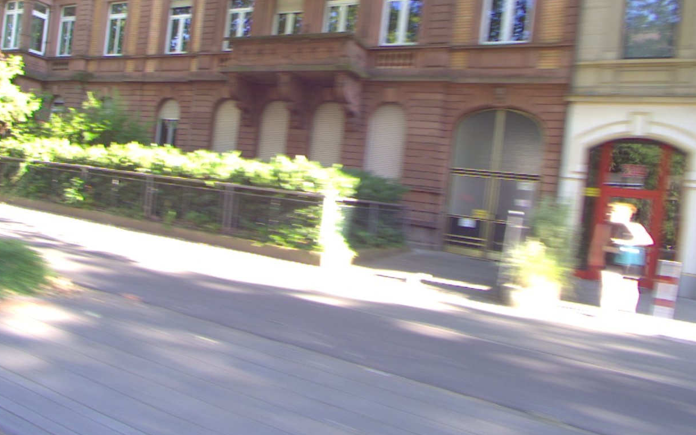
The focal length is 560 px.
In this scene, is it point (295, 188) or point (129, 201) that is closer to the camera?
point (295, 188)

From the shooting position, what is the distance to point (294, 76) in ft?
54.3

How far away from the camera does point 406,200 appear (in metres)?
16.1

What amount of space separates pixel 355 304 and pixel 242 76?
38.0 feet

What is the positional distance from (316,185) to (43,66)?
17.8 metres

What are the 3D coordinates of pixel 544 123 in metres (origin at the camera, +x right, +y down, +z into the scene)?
(4.90, -2.30, 14.88)

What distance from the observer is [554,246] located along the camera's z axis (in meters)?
10.7

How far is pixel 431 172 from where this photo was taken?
1585cm

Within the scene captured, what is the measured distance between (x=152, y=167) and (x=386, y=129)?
274 inches

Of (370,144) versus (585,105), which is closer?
(585,105)

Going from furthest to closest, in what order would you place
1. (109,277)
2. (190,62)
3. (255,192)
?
1. (190,62)
2. (255,192)
3. (109,277)

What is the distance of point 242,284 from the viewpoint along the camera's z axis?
8.05 metres

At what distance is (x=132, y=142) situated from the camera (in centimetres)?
1639

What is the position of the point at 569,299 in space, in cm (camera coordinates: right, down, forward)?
(406, 144, 1107)

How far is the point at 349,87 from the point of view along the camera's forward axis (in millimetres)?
15737

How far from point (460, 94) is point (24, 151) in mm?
12171

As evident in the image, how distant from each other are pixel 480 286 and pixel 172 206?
6.84 metres

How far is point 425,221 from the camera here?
15.8 metres

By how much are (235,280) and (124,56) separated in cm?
1621

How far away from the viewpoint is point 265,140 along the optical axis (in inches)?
722

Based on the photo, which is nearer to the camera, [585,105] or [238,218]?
[238,218]

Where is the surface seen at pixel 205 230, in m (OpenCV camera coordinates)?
(-3.06, 0.27, 11.79)

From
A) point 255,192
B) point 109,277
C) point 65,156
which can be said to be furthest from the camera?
point 65,156
